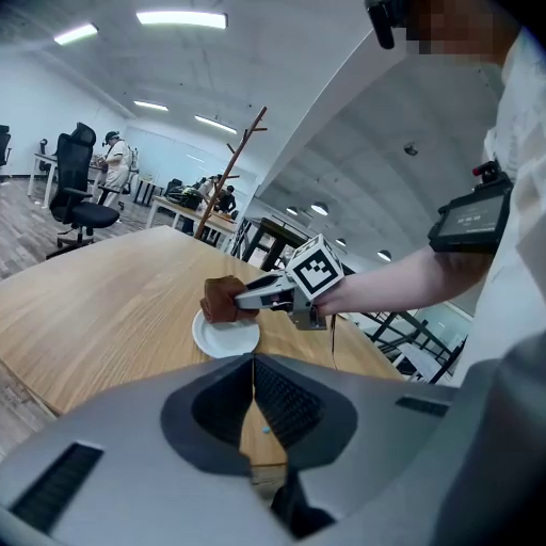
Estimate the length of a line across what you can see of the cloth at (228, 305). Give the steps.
Real size ≈ 8.4 cm
Edge pixels: (225, 277), (230, 321)
Size in the image = √((230 − 225)² + (321 − 277)²) = 44 px
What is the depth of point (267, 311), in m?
0.468
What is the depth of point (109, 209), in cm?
121.2
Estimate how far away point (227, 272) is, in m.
0.591
